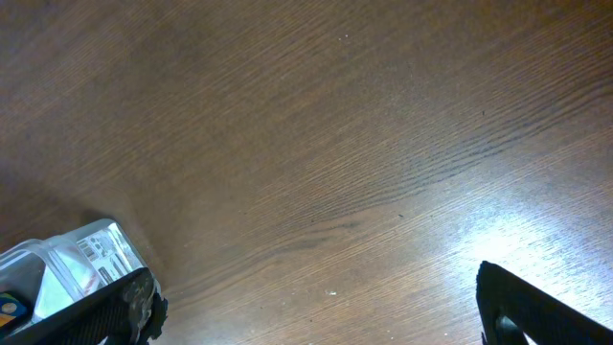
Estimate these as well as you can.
Prompt: Report the point-to-point distance between the surface at x=495, y=37 and the surface at x=327, y=215. Use a full sentence.
Response: From the surface at x=495, y=37 to the surface at x=327, y=215 it is 23.1 centimetres.

Prompt: Depth to the surface at x=506, y=79, please. Use a full sentence.
Response: The surface at x=506, y=79 appears at a camera distance of 28.7 centimetres.

Prompt: how far apart the surface at x=19, y=177 and the surface at x=259, y=23
Use a full sentence.
Response: In the real scene, the surface at x=19, y=177 and the surface at x=259, y=23 are separated by 33.2 centimetres, point to point.

Prompt: The surface at x=259, y=23 is how far from the camera? Use a full sentence.
Response: In camera coordinates, the surface at x=259, y=23 has a depth of 29.9 centimetres.

Prompt: Measure the straight-line distance from the surface at x=506, y=79 to the surface at x=391, y=202. Use a full sentence.
Response: The real-world distance between the surface at x=506, y=79 and the surface at x=391, y=202 is approximately 15.8 centimetres.

Prompt: Please report the distance between the lens and the surface at x=495, y=37. Use a full sentence.
Response: Along the camera's viewing axis, the surface at x=495, y=37 is 28.1 centimetres out.

Prompt: Along the viewing direction, how far away is the surface at x=391, y=202? Use a full sentence.
Response: The surface at x=391, y=202 appears at a camera distance of 32.1 centimetres.

